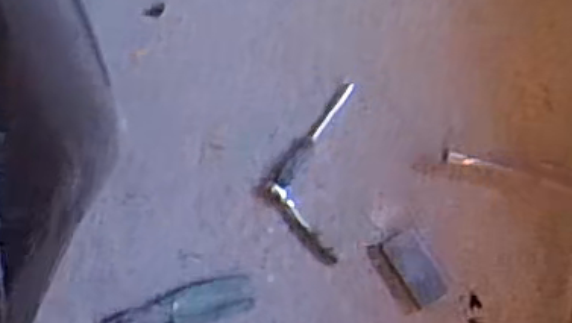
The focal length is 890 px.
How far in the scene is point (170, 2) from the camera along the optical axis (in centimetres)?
132.9

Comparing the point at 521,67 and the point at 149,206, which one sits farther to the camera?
the point at 521,67

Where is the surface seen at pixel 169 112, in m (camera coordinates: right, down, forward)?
(-0.168, -0.070, 1.280)

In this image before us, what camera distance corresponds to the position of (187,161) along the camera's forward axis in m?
1.266

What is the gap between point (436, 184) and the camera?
4.293 feet

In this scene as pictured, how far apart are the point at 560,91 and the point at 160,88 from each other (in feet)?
1.940

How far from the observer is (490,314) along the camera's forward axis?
1.293 m

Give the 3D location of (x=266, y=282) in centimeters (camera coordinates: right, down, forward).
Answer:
(-2.8, 17.2, 126.0)

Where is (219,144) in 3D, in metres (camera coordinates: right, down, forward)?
(-0.096, -0.024, 1.283)

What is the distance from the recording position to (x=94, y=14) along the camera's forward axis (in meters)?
1.345

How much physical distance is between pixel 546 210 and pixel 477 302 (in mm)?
170

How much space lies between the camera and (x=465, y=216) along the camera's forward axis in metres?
1.302

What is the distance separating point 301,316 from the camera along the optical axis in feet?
4.148

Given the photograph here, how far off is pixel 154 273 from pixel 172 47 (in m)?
0.335

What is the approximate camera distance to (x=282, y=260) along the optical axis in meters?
1.271

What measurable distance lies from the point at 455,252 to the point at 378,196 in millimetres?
138

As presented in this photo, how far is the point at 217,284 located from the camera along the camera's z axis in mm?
1255

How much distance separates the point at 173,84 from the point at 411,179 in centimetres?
37.6

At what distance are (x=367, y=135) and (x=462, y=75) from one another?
0.199 meters
